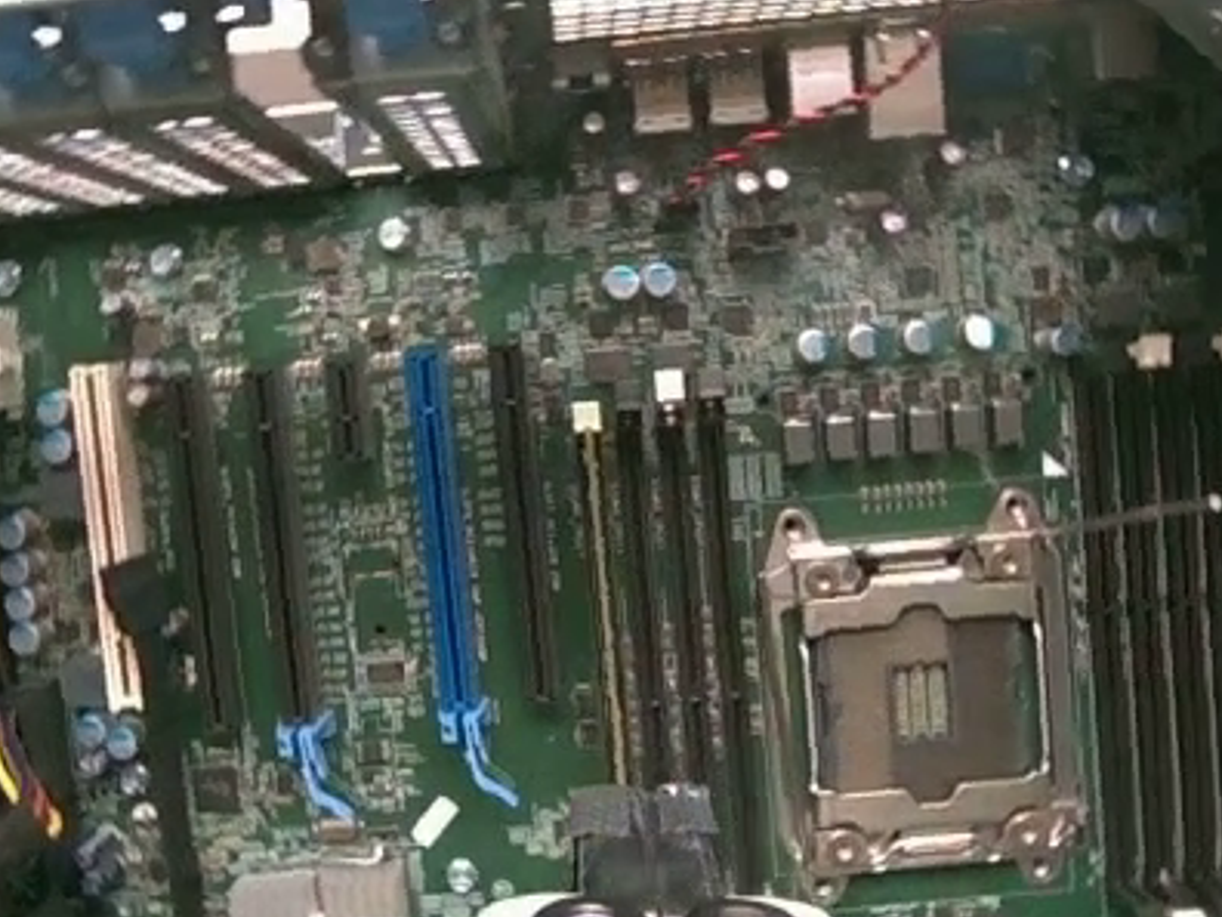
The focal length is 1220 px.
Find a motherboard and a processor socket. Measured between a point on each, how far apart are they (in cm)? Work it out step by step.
Motherboard: pixel (806, 480), depth ≈ 30.7 cm
Processor socket: pixel (918, 680), depth ≈ 30.6 cm
Offset across the image ≈ 5.8 cm
Depth offset = 30.7 - 30.6 = 0.1 cm
Straight-line distance = √(offset across the image² + depth offset²) = √(5.8² + 0.1²) = 5.8 cm
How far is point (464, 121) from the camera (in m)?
0.238
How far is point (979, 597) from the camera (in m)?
0.301
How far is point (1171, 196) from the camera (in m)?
0.301
